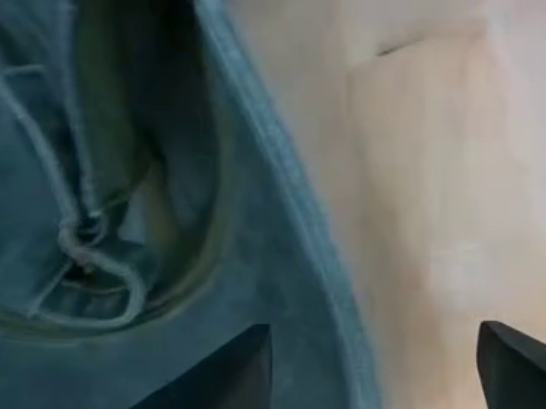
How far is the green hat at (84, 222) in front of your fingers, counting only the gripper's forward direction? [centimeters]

7.7 cm

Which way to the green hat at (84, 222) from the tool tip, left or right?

left

